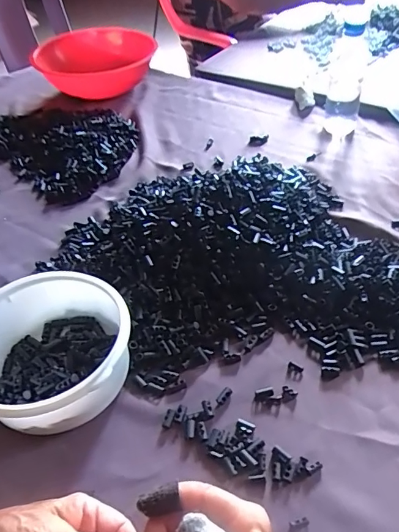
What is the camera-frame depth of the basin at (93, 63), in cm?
90.5
